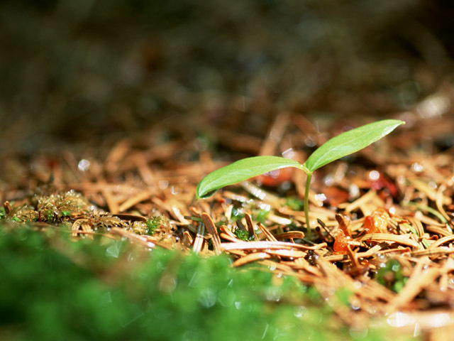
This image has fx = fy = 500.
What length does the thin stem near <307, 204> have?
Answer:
I'd guess 14 mm.
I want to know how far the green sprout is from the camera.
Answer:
Estimated at 103 mm.
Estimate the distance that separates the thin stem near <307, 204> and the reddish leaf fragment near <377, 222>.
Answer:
Around 17 mm, point to point.
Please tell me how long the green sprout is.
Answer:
Approximately 45 mm.
